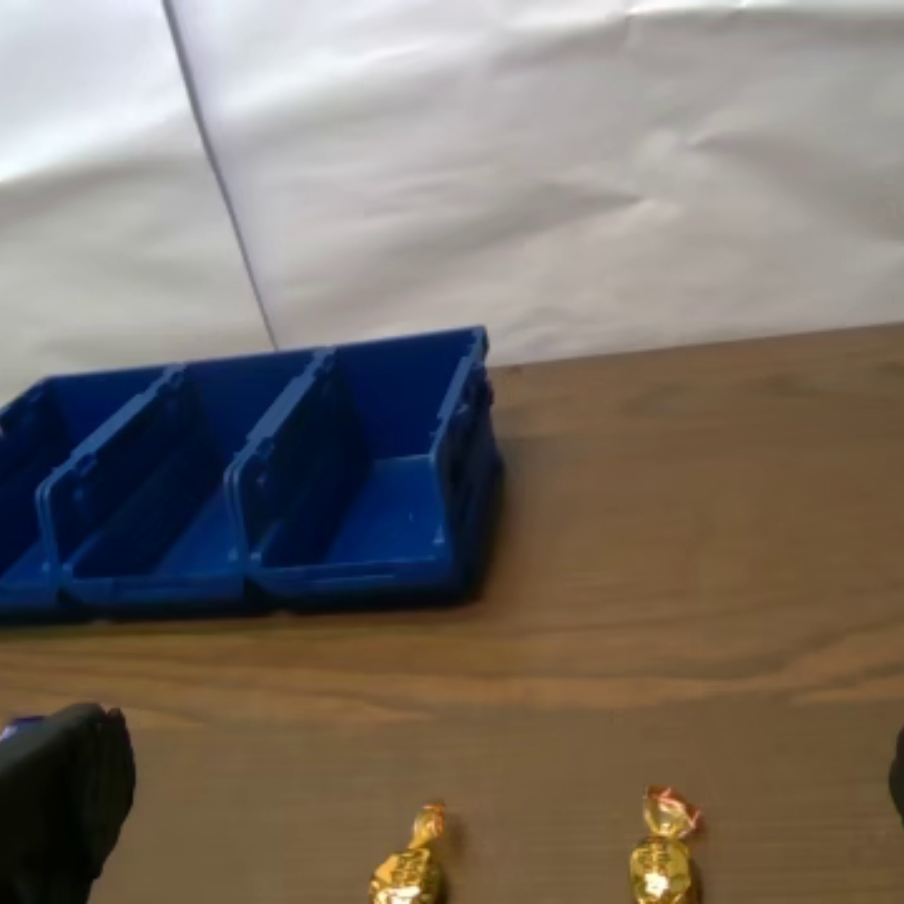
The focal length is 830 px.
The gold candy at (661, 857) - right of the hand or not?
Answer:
yes
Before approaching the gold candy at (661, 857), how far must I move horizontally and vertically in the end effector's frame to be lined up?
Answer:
Move the gripper 1.6 inches right and 6.1 inches down.
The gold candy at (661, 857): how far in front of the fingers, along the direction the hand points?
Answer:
About 3.6 inches, forward only.
